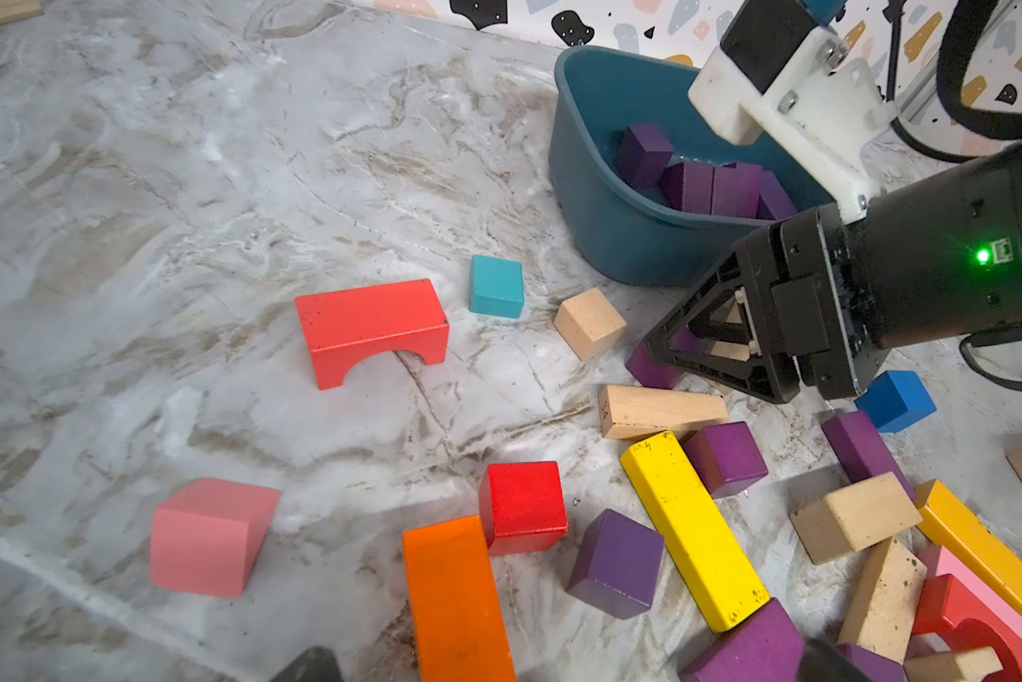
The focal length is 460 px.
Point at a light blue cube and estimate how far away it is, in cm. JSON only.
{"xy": [498, 277], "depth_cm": 25.1}
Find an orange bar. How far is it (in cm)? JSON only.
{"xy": [466, 665], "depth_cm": 15.1}
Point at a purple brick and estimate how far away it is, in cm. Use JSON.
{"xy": [724, 455], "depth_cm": 22.4}
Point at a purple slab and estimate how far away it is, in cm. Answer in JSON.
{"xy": [737, 678], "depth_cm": 19.1}
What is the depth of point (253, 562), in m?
0.167
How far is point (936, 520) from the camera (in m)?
0.270
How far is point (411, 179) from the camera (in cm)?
28.6
